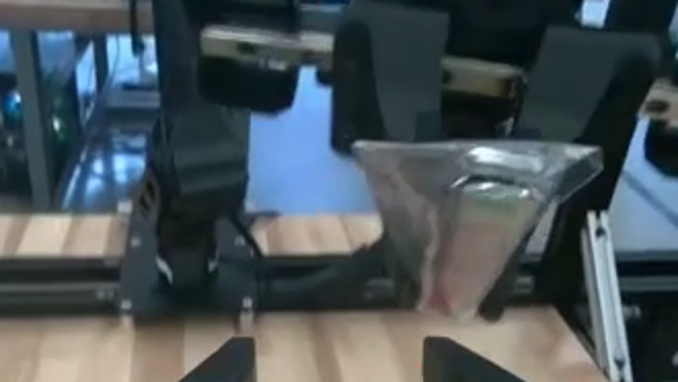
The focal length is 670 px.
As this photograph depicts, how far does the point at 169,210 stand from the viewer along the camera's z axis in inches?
21.27

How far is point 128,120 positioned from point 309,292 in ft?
7.50

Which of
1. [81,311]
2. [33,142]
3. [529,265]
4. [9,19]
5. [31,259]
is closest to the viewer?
[81,311]

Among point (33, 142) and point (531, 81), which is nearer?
point (531, 81)

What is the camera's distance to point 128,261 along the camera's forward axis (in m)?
0.62

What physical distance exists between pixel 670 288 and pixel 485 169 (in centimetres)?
67.5

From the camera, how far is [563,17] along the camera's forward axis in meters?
0.19

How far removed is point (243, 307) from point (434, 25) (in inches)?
17.77

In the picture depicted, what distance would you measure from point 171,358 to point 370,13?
1.436ft

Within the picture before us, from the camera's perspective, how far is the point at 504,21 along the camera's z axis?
19.3 centimetres

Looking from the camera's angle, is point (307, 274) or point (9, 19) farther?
point (9, 19)

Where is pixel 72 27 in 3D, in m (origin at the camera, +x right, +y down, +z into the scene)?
(-0.680, -0.414, 1.684)

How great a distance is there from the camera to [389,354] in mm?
582

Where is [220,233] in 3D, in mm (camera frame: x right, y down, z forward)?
(-123, 44, 680)

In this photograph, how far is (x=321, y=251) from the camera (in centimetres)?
71.8

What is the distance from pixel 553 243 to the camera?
0.65 m

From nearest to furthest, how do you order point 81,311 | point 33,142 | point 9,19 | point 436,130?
point 436,130 → point 81,311 → point 9,19 → point 33,142

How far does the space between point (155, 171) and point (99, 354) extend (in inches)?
6.43

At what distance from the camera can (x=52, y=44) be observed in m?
2.40

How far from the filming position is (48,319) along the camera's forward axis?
1.888ft

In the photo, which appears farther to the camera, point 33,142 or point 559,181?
point 33,142

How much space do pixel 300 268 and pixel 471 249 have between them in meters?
0.55

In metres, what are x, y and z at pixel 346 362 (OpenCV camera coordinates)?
(0.005, 0.149, 0.568)
